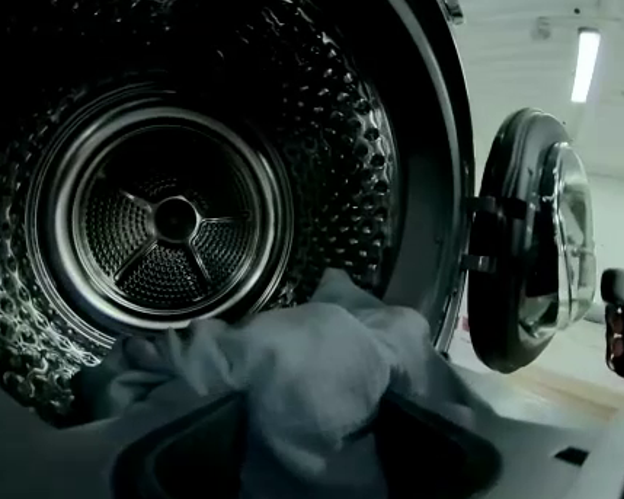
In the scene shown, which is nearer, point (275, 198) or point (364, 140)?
point (364, 140)

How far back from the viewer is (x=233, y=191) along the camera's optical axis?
1.724 ft

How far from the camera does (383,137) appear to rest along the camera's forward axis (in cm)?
34.3

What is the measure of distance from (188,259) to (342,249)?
0.35 meters

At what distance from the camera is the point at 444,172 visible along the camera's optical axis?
21.8 cm

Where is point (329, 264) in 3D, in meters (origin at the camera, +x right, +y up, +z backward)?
(0.040, -0.033, -0.501)

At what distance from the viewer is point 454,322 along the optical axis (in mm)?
237

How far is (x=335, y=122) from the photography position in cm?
39.9

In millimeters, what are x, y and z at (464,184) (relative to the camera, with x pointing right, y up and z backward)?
(173, 80, -223)

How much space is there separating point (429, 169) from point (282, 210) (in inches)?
15.99

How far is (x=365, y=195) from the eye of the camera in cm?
42.6

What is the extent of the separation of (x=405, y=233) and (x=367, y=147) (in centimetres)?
19.2

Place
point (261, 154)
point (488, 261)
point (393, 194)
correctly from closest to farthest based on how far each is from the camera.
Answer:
point (488, 261) → point (393, 194) → point (261, 154)

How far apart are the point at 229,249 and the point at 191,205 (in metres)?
0.14

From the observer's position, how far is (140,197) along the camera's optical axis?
0.39 meters

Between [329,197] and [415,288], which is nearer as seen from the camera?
[415,288]

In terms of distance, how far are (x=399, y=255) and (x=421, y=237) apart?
39 mm

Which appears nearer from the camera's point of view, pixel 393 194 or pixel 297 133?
pixel 393 194

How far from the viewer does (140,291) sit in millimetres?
386

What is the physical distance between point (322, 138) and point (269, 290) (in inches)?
14.92

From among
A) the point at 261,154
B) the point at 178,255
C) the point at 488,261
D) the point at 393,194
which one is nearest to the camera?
the point at 488,261

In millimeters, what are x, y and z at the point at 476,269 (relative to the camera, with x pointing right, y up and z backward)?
(194, -18, -224)

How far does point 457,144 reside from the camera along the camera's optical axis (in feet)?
0.68
